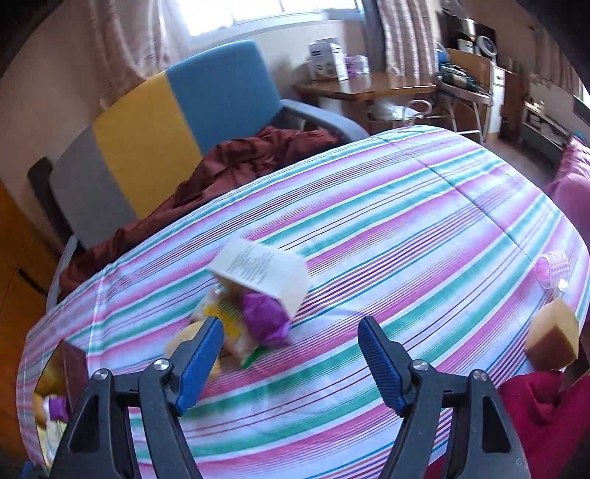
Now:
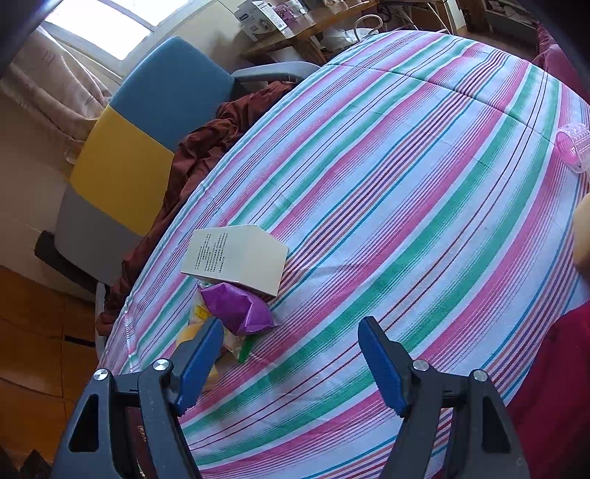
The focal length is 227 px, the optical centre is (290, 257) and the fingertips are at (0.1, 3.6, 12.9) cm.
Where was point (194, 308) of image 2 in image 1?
[203, 306]
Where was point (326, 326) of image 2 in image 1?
[332, 355]
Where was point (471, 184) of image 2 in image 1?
[464, 279]
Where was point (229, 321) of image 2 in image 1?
[257, 329]
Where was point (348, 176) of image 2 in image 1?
[376, 244]
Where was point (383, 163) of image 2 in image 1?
[405, 243]
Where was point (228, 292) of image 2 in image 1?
[267, 304]
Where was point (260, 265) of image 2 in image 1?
[294, 289]
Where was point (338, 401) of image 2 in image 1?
[331, 417]
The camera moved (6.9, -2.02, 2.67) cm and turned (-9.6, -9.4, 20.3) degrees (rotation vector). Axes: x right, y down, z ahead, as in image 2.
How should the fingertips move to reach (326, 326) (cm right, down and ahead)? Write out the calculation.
In image 1: (332, 355)
Lens distortion: too large to triangulate
Estimated depth: about 17.2 cm
Right of the camera: about 2.8 cm
Down from the camera: about 5.5 cm
From the fingertips = (right, down, depth) - fingertips = (2.8, 5.5, 17.2) - (0.1, 3.6, 12.9) = (2.7, 1.9, 4.3) cm
Would closing now pinch that exact spot? no
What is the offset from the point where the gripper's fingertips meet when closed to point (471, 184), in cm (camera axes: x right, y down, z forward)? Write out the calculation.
In image 1: (464, 279)
Lens distortion: too large to triangulate
Estimated depth: about 13.6 cm
Right of the camera: about 15.0 cm
Down from the camera: about -6.1 cm
From the fingertips = (right, down, depth) - fingertips = (15.0, -6.1, 13.6) - (0.1, 3.6, 12.9) = (14.9, -9.7, 0.7) cm
Would closing now pinch that exact spot? no
